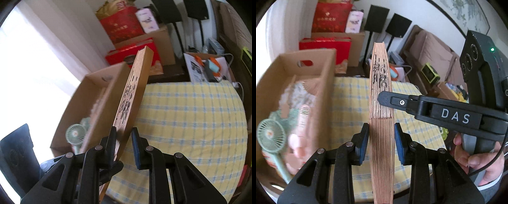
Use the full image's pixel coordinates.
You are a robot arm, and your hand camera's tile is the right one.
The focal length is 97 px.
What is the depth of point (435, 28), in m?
0.82
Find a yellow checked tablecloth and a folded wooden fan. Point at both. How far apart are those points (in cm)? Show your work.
Yellow checked tablecloth: at (352, 100), depth ≈ 29.3 cm
Folded wooden fan: at (380, 78), depth ≈ 15.0 cm
Gap across the image ≈ 9.6 cm
Depth gap = 29.3 - 15.0 = 14.3 cm
Distance = sqrt(gap across the image^2 + depth gap^2) = sqrt(9.6^2 + 14.3^2) = 17.2 cm
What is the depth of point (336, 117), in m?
0.24
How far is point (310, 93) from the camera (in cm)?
23.7
